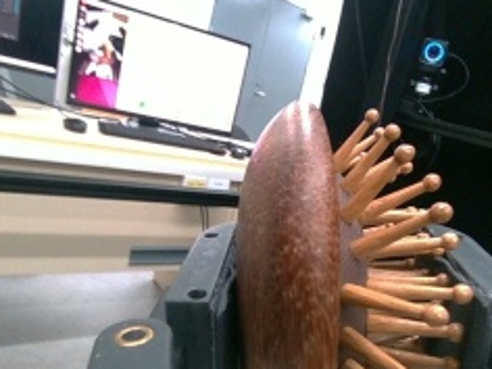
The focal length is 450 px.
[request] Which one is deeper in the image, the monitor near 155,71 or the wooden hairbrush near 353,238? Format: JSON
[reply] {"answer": "monitor"}
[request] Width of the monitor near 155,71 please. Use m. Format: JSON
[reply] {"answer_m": 0.342}
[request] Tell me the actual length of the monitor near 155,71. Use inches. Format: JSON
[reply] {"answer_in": 24.0}
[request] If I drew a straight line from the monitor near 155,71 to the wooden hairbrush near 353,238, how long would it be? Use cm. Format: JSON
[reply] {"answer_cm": 166.8}
